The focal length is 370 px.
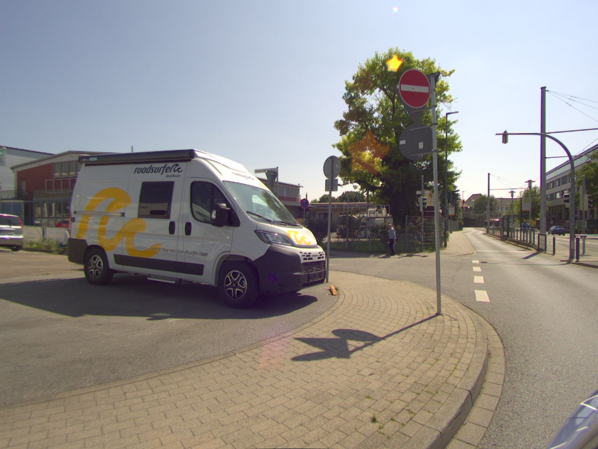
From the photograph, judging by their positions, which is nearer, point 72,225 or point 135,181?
point 135,181

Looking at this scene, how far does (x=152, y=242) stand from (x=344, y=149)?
24558 mm

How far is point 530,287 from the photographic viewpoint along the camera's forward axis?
30.9ft

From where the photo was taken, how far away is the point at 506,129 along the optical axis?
1982 cm

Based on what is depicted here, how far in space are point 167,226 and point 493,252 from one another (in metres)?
20.4

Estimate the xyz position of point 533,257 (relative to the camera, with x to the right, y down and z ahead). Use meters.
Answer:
(11.39, 1.57, 18.22)

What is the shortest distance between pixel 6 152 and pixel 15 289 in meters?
59.1

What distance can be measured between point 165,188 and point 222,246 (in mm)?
1738

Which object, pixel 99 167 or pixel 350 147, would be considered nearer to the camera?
pixel 99 167

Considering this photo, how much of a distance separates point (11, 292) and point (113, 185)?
8.07ft

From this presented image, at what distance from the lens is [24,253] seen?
14668 mm

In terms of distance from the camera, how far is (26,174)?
4445 cm

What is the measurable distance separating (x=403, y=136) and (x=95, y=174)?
20.2ft

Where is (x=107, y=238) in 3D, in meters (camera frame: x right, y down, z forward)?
(-3.77, 0.27, 7.26)

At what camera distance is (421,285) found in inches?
353

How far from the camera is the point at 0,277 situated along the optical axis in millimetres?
7867

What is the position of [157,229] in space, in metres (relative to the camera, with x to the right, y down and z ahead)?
(-2.55, 0.09, 6.69)

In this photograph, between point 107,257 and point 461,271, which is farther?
point 461,271

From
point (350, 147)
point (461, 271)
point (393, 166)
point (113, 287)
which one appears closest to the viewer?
point (113, 287)

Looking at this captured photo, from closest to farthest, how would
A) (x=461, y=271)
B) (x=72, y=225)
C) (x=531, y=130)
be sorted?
(x=72, y=225), (x=461, y=271), (x=531, y=130)

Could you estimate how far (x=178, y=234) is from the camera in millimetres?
6454

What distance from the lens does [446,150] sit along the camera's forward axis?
26468mm

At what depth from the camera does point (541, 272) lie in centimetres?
1247
